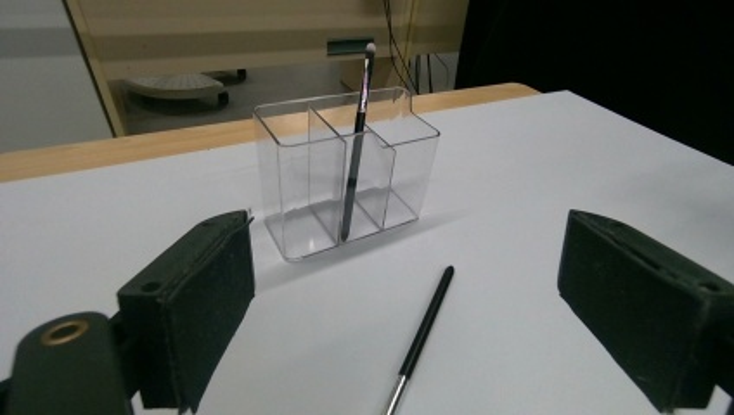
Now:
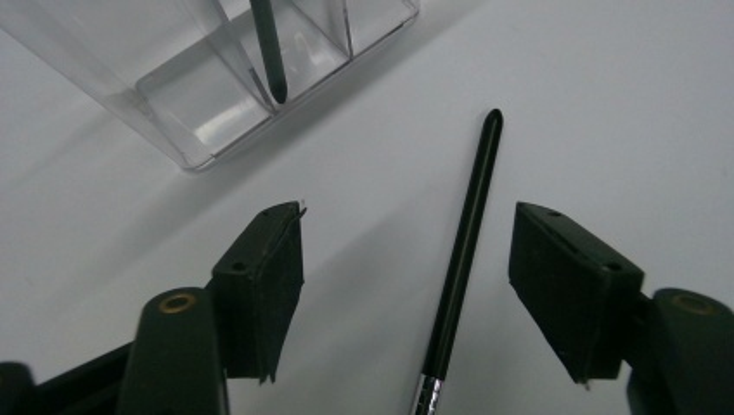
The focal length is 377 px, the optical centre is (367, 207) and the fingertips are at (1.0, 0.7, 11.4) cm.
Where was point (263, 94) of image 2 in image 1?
[339, 232]
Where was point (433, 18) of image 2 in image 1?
[426, 221]
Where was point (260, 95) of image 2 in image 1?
[336, 233]
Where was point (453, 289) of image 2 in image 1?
[420, 337]
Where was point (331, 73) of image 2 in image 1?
[369, 235]
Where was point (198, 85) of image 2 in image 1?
[300, 224]
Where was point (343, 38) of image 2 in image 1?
[380, 221]
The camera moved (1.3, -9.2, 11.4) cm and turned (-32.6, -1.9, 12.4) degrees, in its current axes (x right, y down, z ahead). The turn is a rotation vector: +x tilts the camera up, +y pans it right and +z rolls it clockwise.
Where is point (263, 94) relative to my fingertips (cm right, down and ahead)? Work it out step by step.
Same point in image 1: (339, 232)
Lens distortion: small
Without the rotation = (339, 232) rotated by (32.6, 1.9, -12.4) degrees = (330, 7)
Shift in y = 7 - 94 = -87 px
Pixels from centre = 7 - 207 = -200 px
Depth = (focal length * move down - pixels from centre * move ahead) / shift = (377 * (-9.2) - (-200) * 11.4) / (-87) = (-3468.4 - (-2280)) / (-87) = -1188.4 / (-87) = 13.7 cm
Right of the camera = (x - centre x) * depth / focal length = (263 - 367) * 13.7 / 377 = -3.8 cm
Down from the camera = (y - centre y) * depth / focal length = (94 - 207) * 13.7 / 377 = -4.1 cm
From the fingertips = (right, down, depth) - fingertips = (-3.8, -4.1, 13.7) - (1.0, 0.7, 11.4) = (-4.8, -4.8, 2.3) cm
Would the fingertips close on that exact spot? no
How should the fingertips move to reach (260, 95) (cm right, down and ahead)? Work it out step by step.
Same point in image 1: (336, 233)
Lens distortion: small
Without the rotation = (336, 233) rotated by (32.6, 1.9, -12.4) degrees = (327, 9)
Shift in y = 9 - 95 = -86 px
Pixels from centre = 9 - 207 = -198 px
Depth = (focal length * move down - pixels from centre * move ahead) / shift = (377 * (-9.2) - (-198) * 11.4) / (-86) = (-3468.4 - (-2257.2)) / (-86) = -1211.2 / (-86) = 14.1 cm
Right of the camera = (x - centre x) * depth / focal length = (260 - 367) * 14.1 / 377 = -4.0 cm
Down from the camera = (y - centre y) * depth / focal length = (95 - 207) * 14.1 / 377 = -4.2 cm
From the fingertips = (right, down, depth) - fingertips = (-4.0, -4.2, 14.1) - (1.0, 0.7, 11.4) = (-5.0, -4.9, 2.7) cm
Would the fingertips close on that exact spot? no
